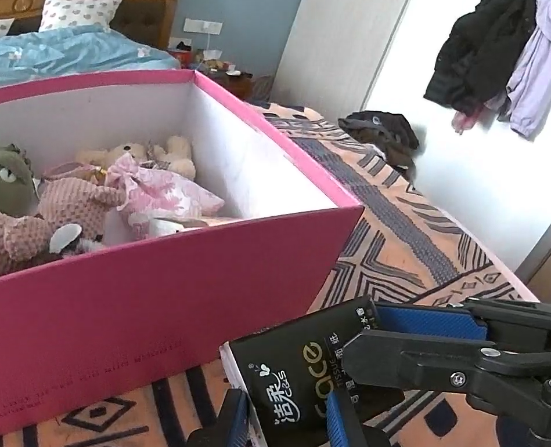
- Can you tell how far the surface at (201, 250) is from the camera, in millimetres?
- Approx. 135 mm.
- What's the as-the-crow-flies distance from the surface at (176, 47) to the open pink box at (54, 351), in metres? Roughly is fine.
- Approx. 2.21 m.
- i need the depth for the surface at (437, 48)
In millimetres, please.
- Approx. 1479 mm.
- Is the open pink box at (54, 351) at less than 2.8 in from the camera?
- Nope.
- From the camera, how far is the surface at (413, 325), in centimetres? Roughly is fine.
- Approx. 14 cm.
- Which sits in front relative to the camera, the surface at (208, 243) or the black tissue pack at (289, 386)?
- The black tissue pack at (289, 386).
